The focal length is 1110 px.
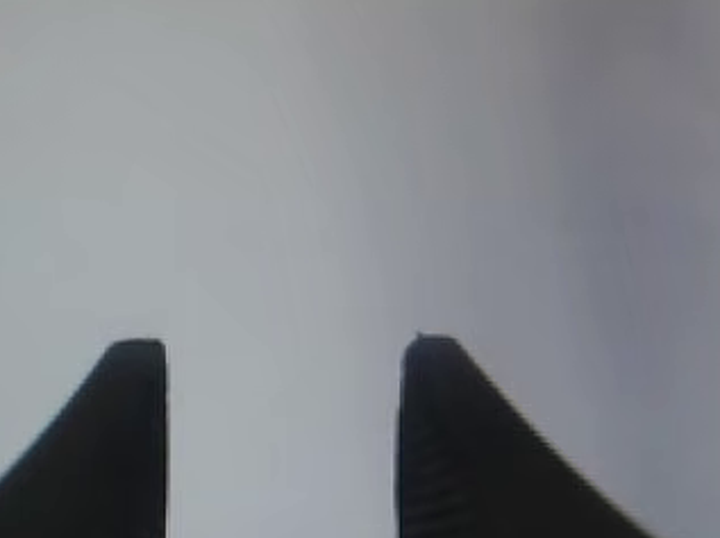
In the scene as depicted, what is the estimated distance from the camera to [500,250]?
1.286 feet

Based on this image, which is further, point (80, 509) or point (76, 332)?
point (76, 332)

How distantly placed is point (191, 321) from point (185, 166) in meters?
0.054

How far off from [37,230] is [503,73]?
0.173m

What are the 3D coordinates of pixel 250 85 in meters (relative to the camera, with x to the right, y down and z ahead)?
(-0.038, -0.064, 0.386)

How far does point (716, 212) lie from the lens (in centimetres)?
39.2

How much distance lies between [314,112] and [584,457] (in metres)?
0.148

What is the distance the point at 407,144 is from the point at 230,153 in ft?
0.203

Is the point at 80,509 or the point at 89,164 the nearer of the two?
the point at 80,509

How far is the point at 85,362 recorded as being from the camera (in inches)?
15.58

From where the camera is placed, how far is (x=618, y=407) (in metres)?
0.398

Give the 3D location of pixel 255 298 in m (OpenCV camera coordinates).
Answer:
(-0.037, 0.010, 0.393)

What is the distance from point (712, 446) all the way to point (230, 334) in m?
0.166

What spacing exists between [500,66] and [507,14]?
1.8 cm

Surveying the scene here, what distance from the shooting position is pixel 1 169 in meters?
0.388

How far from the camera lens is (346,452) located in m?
0.399

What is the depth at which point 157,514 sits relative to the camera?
115 mm

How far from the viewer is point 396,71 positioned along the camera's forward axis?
386mm

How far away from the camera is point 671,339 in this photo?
0.396m

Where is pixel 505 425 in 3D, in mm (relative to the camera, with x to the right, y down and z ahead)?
(12, 13, 101)
